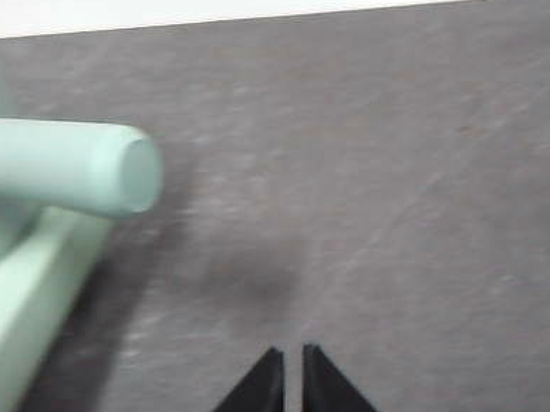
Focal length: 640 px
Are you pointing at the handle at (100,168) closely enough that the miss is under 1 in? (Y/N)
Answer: N.
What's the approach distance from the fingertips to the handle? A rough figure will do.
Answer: 3 in.
